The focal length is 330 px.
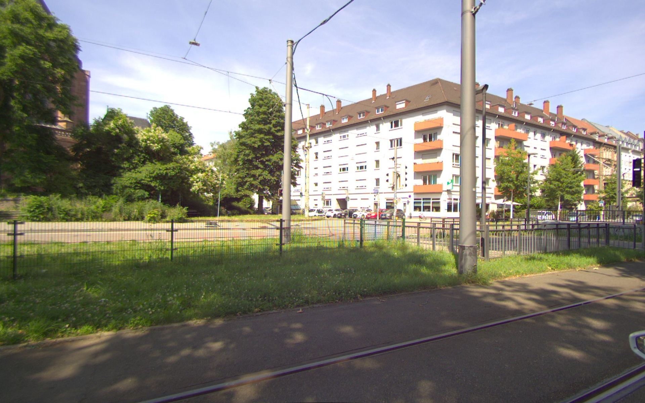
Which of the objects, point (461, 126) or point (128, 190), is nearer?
point (461, 126)

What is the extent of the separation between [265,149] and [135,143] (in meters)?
14.9

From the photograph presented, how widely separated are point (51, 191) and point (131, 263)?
26.0 meters

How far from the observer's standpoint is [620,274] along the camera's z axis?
7448 mm

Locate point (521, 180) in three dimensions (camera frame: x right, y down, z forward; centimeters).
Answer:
(2152, -242, 3622)

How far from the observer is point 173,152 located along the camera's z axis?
3224 centimetres

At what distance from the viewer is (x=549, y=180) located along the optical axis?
42718mm

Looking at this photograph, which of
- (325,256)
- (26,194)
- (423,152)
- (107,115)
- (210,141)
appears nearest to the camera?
(325,256)

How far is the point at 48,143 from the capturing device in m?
29.4

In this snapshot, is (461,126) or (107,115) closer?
(461,126)

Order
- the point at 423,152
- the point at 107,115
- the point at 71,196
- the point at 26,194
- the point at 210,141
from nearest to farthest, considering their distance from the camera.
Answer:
the point at 26,194 → the point at 71,196 → the point at 107,115 → the point at 423,152 → the point at 210,141

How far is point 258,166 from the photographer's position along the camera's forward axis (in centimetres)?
4068

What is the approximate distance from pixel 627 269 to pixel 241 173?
3767 centimetres

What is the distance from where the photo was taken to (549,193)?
42957 millimetres

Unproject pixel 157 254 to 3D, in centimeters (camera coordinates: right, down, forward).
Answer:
(-405, 117, 799)

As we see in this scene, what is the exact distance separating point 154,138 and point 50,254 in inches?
895

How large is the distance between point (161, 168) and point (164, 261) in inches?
963

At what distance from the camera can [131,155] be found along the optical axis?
1206 inches

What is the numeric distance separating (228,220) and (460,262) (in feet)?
79.8

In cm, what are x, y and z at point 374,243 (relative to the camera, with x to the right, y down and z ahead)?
(155, 120, 1036)

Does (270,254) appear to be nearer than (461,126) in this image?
No

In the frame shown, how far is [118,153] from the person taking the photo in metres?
30.8

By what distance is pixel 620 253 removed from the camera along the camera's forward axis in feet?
32.6
